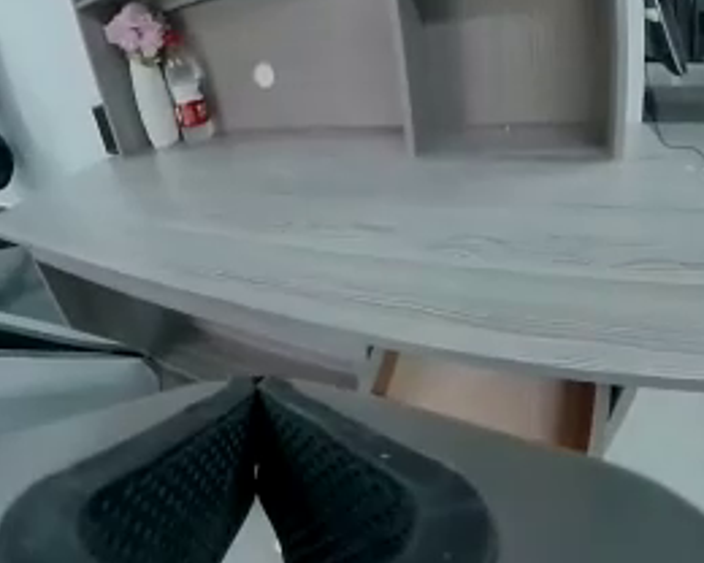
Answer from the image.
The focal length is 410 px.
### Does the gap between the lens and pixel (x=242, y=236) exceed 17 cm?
Yes

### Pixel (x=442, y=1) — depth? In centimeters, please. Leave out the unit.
49.8

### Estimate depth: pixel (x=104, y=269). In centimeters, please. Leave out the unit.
39.2

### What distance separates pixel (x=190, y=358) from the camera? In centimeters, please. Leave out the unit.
88.7

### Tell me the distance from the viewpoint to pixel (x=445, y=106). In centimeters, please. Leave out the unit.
59.3

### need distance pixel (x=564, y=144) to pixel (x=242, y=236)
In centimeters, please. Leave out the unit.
41.4

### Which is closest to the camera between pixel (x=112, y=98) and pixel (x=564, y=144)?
pixel (x=564, y=144)

